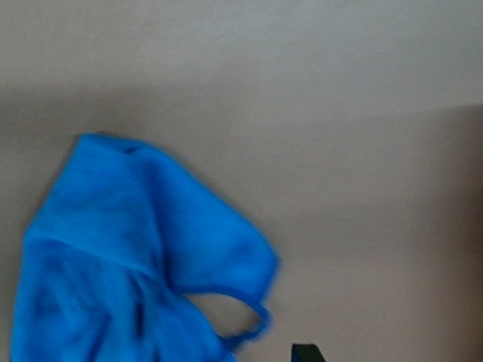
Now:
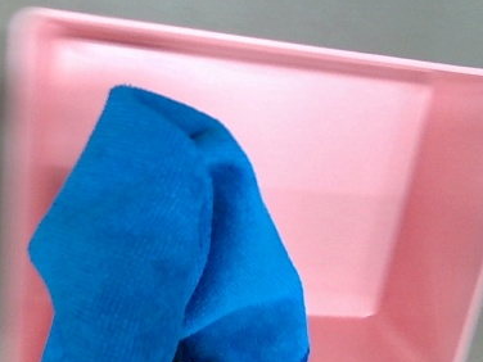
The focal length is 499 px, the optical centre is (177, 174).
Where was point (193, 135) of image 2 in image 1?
moved
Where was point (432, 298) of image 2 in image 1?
out of view
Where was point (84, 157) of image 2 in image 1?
moved
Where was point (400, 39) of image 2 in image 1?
out of view
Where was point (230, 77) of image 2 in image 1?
out of view
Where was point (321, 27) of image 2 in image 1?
out of view
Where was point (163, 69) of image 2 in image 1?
out of view
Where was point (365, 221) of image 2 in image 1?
out of view
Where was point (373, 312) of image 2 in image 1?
out of view
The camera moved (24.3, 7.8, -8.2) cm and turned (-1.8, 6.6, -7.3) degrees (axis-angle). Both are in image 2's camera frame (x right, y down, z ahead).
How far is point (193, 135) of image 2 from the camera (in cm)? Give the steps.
Same point in image 1: it moved, so can't triangulate
Estimated depth ~ 16.4 cm
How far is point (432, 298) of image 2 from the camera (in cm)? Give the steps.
Same point in image 1: out of view, so can't triangulate
Estimated depth ~ 38.4 cm
